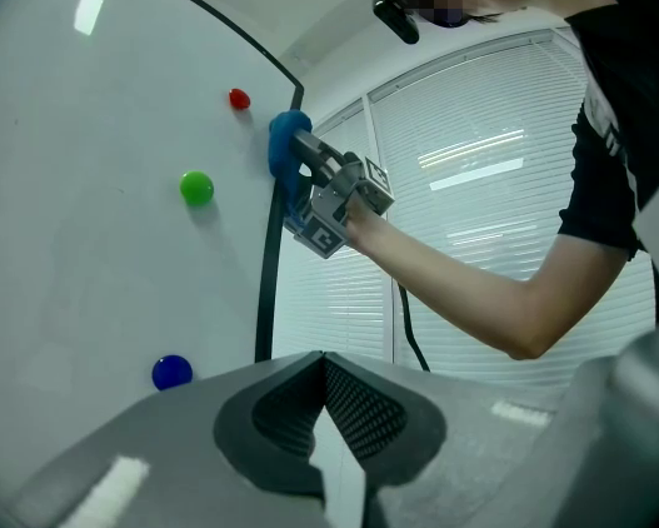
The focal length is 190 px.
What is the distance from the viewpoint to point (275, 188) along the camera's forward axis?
0.677ft

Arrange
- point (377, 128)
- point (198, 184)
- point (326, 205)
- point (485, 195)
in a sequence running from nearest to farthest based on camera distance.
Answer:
point (198, 184), point (326, 205), point (485, 195), point (377, 128)

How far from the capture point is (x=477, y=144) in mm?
438

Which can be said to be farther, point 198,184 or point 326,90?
point 326,90

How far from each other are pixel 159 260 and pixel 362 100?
42.98 inches

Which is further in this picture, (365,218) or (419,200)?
(419,200)

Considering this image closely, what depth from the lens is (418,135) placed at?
565mm

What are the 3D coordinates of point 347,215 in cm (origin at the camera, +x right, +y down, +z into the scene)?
(2.3, -6.2, 23.8)

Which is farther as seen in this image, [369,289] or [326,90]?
[326,90]

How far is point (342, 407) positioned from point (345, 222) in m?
0.199

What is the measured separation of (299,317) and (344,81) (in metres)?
1.378

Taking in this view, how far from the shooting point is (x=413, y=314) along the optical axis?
493 mm

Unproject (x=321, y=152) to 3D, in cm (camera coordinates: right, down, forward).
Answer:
(-0.9, -14.5, 22.1)

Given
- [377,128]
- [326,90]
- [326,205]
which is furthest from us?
[326,90]

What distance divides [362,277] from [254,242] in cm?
47.8

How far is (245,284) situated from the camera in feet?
0.554

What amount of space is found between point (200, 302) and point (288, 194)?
0.509 ft

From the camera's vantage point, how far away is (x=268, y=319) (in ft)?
0.600

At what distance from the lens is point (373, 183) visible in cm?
23.5

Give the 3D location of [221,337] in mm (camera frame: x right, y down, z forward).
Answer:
(-93, 65, 145)

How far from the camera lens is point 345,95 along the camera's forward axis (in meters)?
0.854

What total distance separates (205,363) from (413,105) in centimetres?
96.3

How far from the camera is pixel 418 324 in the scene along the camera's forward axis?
479mm
